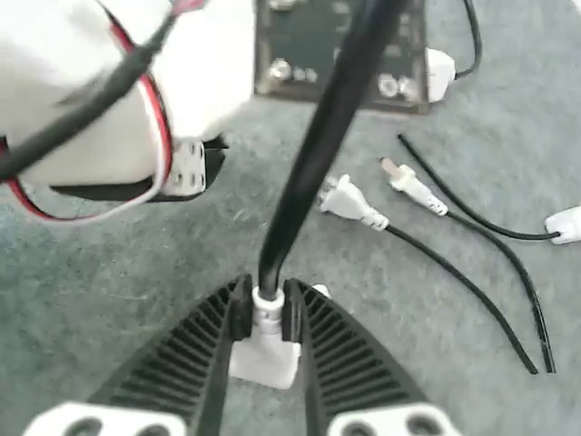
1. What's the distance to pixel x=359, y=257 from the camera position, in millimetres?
239 mm
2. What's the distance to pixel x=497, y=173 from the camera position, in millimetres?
277 mm
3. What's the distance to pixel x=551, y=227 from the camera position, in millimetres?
271 mm
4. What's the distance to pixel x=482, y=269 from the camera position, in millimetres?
256 mm
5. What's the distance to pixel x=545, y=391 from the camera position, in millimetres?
242 mm
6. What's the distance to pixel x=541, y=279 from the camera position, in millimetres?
264 mm
